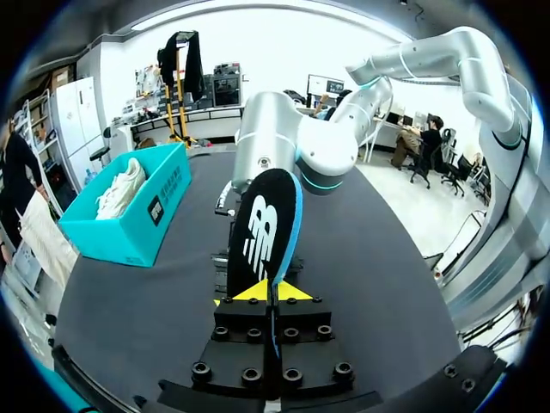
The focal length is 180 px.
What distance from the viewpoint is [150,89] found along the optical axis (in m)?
2.006

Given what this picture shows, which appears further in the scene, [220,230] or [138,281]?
[220,230]

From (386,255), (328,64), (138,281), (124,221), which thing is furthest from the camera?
(328,64)

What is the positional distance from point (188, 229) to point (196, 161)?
402mm

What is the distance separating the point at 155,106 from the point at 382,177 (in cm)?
379.8

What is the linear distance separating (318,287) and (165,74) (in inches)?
95.83

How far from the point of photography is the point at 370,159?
2.806 m

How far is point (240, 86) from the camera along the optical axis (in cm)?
197.9

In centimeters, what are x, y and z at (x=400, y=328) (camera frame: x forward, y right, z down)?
(22.7, 24.0, 22.2)

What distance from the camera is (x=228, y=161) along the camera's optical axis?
2.278 ft

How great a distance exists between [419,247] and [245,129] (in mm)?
1930

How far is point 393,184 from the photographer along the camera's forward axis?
7.273ft

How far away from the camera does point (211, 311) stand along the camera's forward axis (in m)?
0.267

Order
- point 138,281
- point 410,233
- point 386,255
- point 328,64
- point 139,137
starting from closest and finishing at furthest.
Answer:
point 138,281 → point 386,255 → point 410,233 → point 328,64 → point 139,137

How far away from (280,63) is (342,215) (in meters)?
2.753

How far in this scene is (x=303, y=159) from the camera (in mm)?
289

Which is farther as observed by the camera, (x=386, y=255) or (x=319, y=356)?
(x=386, y=255)

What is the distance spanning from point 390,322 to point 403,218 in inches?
74.94

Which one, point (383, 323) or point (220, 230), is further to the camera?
point (220, 230)

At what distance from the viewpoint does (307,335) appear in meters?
0.065

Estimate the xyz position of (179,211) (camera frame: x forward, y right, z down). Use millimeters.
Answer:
(457, -261, 0)

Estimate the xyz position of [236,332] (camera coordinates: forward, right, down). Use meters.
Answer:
(0.068, -0.017, 0.055)

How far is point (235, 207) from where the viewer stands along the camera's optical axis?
0.476 metres
